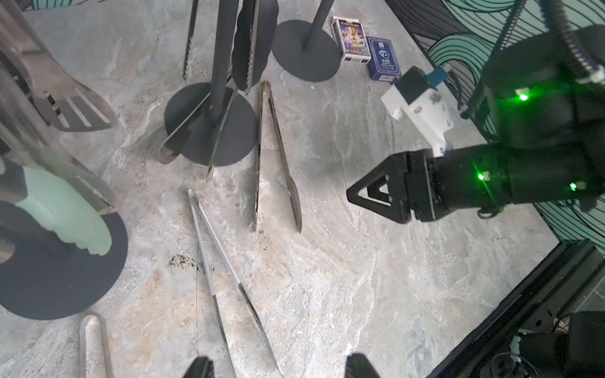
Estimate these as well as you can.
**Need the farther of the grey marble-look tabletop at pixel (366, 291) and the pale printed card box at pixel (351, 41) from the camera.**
The pale printed card box.

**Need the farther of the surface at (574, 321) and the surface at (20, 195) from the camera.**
The surface at (574, 321).

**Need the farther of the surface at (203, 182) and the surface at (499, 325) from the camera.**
The surface at (499, 325).

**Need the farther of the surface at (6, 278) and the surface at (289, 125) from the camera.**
The surface at (289, 125).

